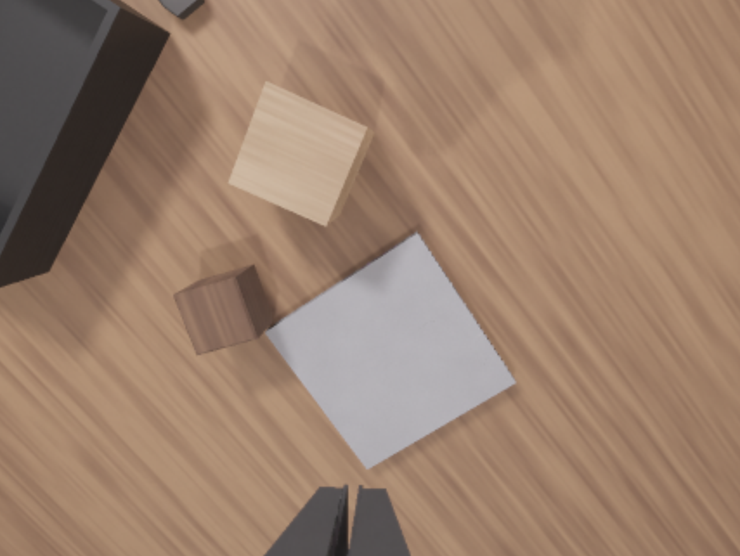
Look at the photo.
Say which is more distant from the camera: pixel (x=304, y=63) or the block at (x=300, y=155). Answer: Pixel (x=304, y=63)
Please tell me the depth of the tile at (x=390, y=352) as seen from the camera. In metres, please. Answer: 0.25 metres
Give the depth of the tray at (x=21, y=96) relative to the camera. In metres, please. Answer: 0.24 metres
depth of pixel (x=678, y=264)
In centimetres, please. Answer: 24 centimetres
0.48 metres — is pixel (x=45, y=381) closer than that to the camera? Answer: Yes
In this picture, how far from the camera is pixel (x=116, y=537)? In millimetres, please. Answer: 297 millimetres
